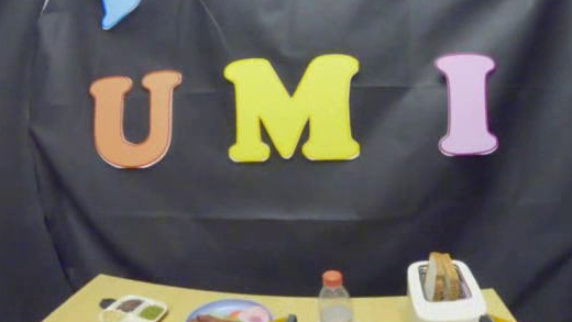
A string stretched from the spot at pixel (x=259, y=84) to the spot at pixel (x=523, y=237) would measure 887 millimeters.
The depth of the spot at pixel (x=201, y=154) is 980 millimeters.
In this image, the depth of the spot at pixel (x=289, y=36) is roughly 912 millimeters.
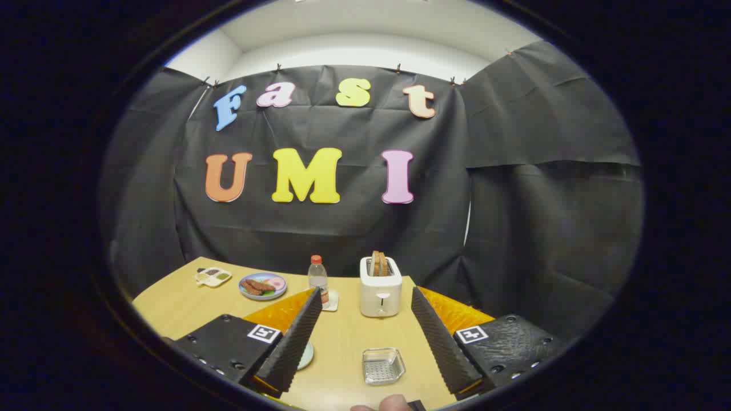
A string stretched from the spot at pixel (x=400, y=138) to the spot at pixel (x=302, y=201) would measure 638 millimeters.
The depth of the spot at pixel (x=318, y=221) is 882 millimeters.
In this image, the depth of the spot at pixel (x=329, y=158) is roughly 883 millimeters.
